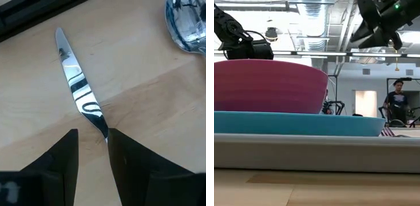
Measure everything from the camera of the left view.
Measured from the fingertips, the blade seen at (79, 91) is 6.9 cm away.
